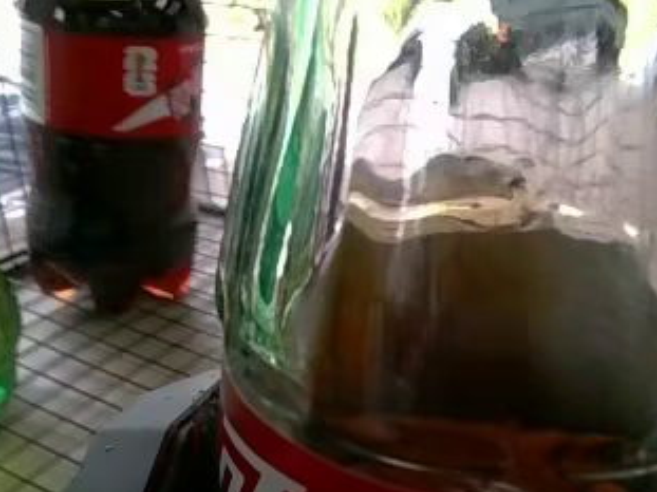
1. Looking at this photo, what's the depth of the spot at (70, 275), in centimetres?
30.3
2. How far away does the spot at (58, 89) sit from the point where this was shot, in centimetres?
27.3
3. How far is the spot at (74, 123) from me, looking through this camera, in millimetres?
276
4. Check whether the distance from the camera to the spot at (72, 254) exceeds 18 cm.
Yes
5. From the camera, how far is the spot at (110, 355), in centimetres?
28.1
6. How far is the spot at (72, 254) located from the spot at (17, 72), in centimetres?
6.3
